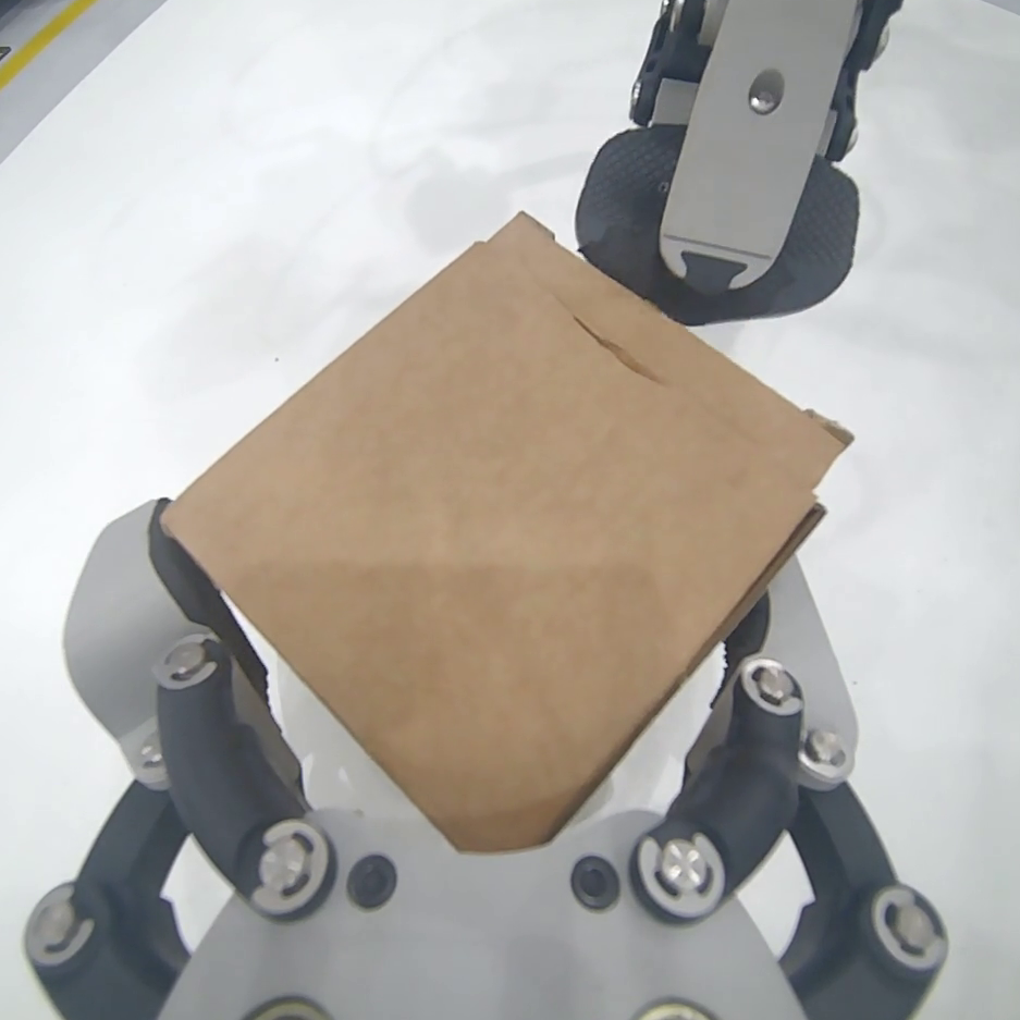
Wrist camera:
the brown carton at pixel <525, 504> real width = 95 millimeters
